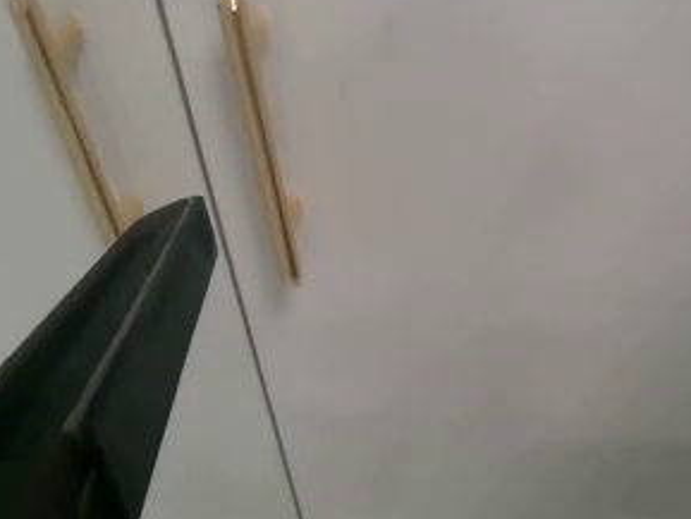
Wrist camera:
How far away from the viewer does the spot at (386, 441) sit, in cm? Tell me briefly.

The spot at (386, 441) has a depth from the camera of 47.1 centimetres.

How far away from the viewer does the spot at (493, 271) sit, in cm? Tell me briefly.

The spot at (493, 271) has a depth from the camera of 36.4 centimetres.

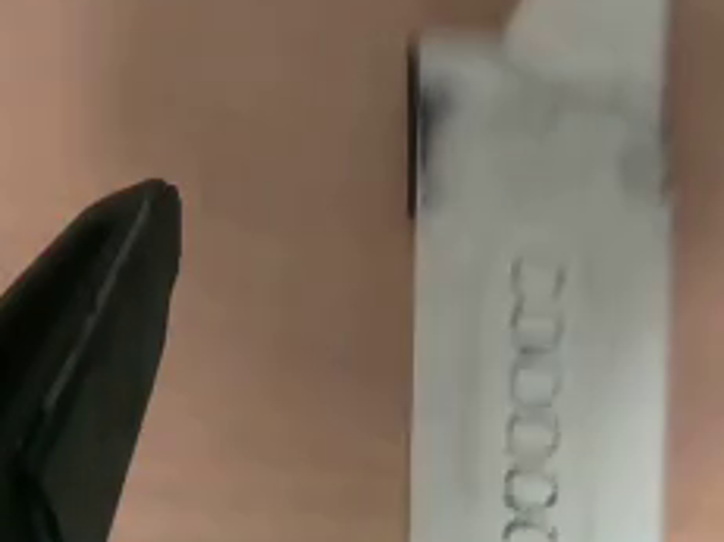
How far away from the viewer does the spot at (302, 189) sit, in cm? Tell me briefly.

The spot at (302, 189) has a depth from the camera of 17.5 centimetres.

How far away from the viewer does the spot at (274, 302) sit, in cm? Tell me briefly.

The spot at (274, 302) has a depth from the camera of 17.3 centimetres.

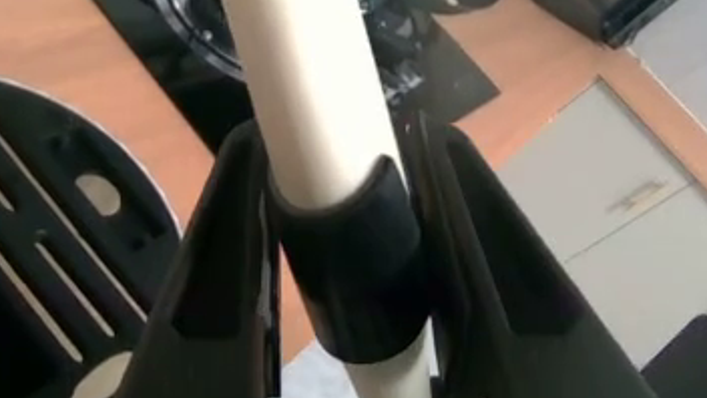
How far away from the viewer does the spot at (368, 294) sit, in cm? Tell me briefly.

The spot at (368, 294) has a depth from the camera of 9.0 centimetres.

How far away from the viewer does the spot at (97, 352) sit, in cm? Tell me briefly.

The spot at (97, 352) has a depth from the camera of 19.9 centimetres.

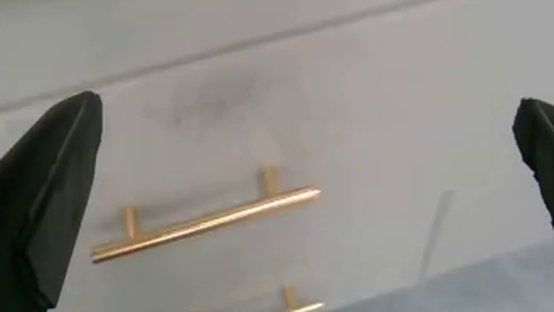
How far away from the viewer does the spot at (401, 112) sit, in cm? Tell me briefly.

The spot at (401, 112) has a depth from the camera of 31.2 centimetres.

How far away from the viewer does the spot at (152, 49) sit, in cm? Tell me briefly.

The spot at (152, 49) has a depth from the camera of 23.0 centimetres.

